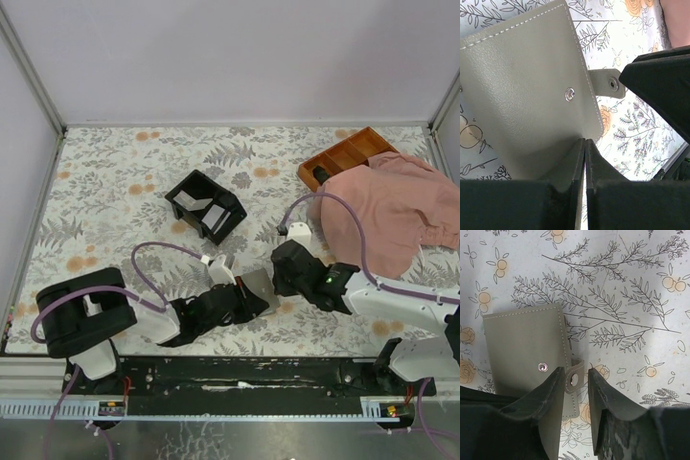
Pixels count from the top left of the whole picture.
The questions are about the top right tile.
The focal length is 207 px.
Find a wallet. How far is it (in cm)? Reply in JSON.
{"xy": [518, 86], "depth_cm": 10.3}
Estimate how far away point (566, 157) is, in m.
0.10
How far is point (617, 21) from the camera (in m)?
0.20
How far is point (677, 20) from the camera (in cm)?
25.8
